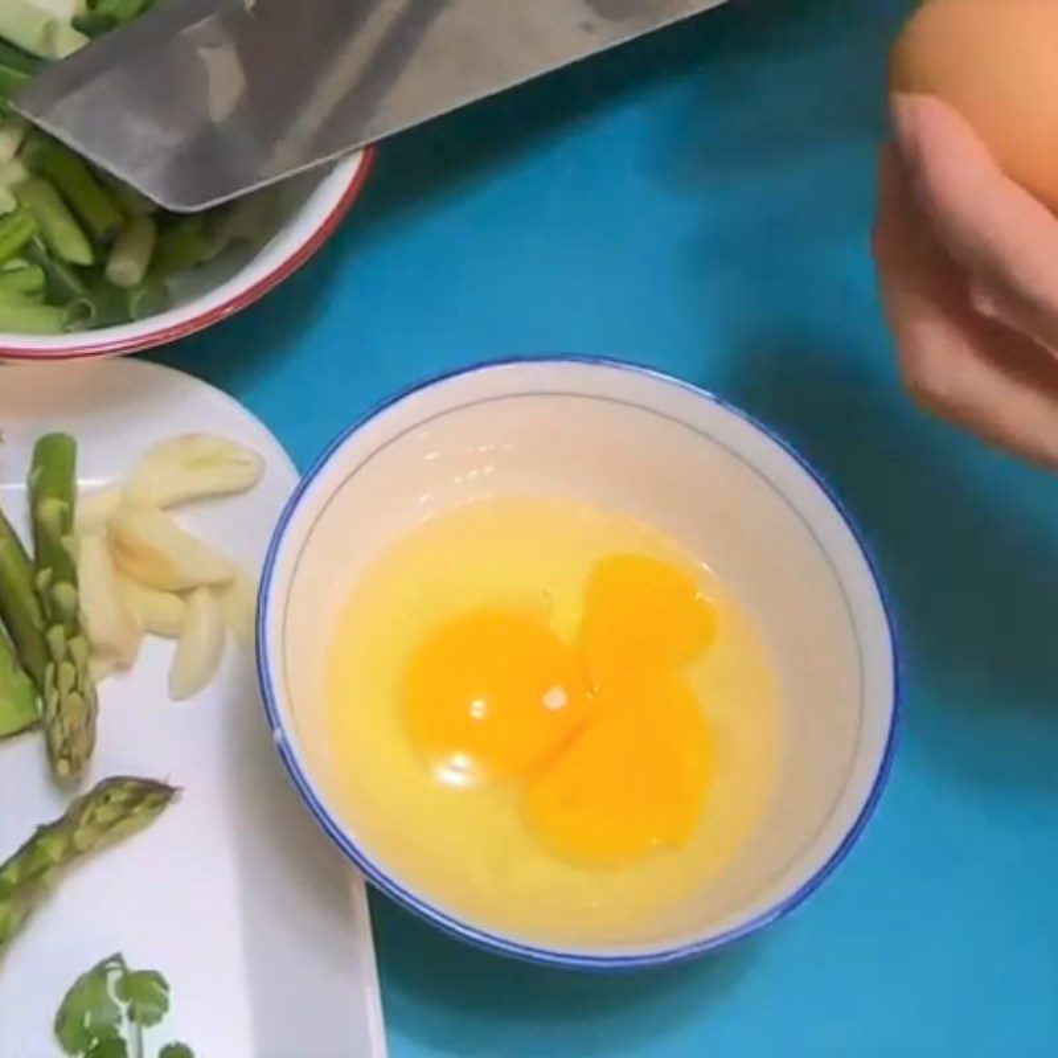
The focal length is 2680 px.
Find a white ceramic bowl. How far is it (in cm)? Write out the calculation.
Pixel: (655, 487)
Opposite edges: (327, 455), (893, 735)
Apparent span = sqrt((893 - 327)^2 + (735 - 455)^2) = 631 px
Physical span ≈ 12.5 cm
Distance = focal length * physical span / apparent span = 2680 * 12.5 / 631 = 53.1 cm
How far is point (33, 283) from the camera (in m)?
0.566
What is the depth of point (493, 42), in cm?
59.6
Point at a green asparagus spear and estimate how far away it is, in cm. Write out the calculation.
Pixel: (61, 609)
Opposite edges: (48, 434), (74, 778)
Apparent span = sqrt((74 - 48)^2 + (778 - 434)^2) = 345 px
Physical span ≈ 6.8 cm
Distance = focal length * physical span / apparent span = 2680 * 6.8 / 345 = 52.8 cm
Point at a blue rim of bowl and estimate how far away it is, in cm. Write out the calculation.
Pixel: (479, 933)
Opposite edges: (294, 499), (812, 890)
Apparent span = sqrt((812 - 294)^2 + (890 - 499)^2) = 649 px
Physical span ≈ 11.5 cm
Distance = focal length * physical span / apparent span = 2680 * 11.5 / 649 = 47.5 cm
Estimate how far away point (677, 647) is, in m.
0.536
